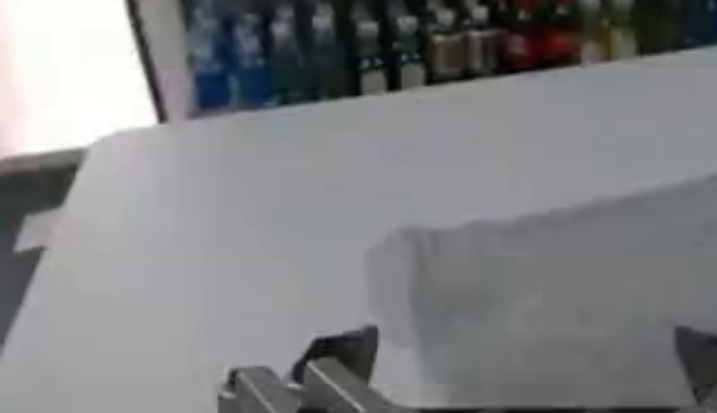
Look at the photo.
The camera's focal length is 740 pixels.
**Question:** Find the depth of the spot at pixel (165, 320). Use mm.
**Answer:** Looks like 394 millimetres.

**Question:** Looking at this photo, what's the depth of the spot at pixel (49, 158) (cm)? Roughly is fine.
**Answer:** It's about 210 centimetres away.

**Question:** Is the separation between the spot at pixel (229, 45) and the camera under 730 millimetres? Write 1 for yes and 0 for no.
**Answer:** 0

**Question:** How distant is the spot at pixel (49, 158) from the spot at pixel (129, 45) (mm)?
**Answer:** Looks like 390 millimetres.

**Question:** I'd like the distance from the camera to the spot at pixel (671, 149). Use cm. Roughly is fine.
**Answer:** 46 centimetres or so.

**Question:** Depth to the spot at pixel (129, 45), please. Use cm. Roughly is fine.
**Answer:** 196 centimetres or so.

